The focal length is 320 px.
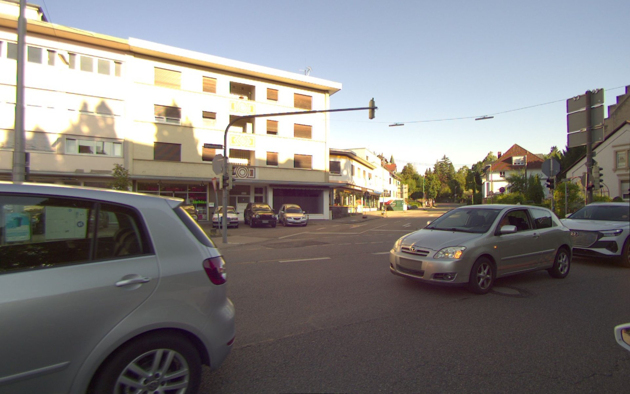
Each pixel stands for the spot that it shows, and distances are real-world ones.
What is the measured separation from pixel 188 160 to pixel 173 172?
4.77ft

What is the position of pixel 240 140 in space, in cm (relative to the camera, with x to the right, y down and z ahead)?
(-660, -489, 2777)

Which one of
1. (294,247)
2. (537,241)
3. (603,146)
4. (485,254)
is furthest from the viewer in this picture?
(603,146)

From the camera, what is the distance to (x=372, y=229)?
18285 millimetres

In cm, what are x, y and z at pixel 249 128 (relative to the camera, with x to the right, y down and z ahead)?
(-604, -606, 2868)

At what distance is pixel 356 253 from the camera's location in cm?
945

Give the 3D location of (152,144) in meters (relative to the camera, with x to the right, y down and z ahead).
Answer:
(-12.54, -3.99, 24.53)

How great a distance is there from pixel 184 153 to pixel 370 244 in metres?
19.3

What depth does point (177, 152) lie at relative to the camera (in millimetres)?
25343

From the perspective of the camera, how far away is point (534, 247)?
6.05 meters

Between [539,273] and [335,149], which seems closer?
[539,273]

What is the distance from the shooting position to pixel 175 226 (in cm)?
233

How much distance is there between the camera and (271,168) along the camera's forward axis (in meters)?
29.1

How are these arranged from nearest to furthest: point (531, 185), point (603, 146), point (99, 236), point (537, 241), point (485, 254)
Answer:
point (99, 236)
point (485, 254)
point (537, 241)
point (603, 146)
point (531, 185)

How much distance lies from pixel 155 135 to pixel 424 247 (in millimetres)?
24351

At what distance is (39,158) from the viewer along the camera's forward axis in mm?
21210

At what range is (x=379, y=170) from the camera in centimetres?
5864

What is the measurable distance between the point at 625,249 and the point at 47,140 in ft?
96.4

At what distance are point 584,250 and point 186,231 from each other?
9.83 meters

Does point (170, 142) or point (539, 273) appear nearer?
point (539, 273)

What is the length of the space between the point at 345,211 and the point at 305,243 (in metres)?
25.4

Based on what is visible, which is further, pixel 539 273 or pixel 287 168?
pixel 287 168

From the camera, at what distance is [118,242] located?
9.82 ft
